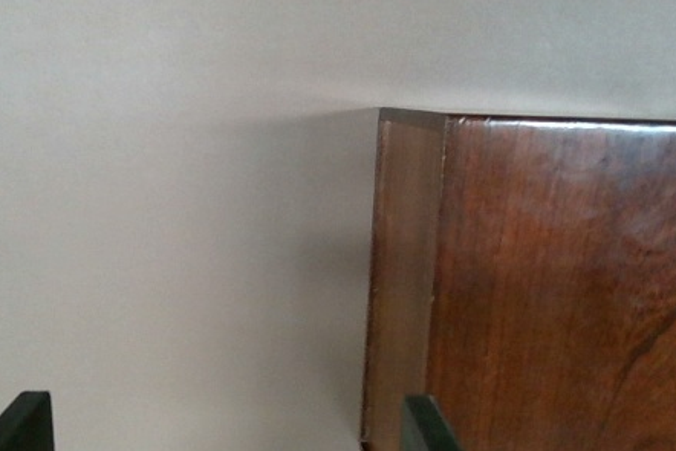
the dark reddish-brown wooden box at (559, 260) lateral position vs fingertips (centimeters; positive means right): 19.2
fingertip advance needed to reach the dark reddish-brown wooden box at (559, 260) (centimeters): 20.0
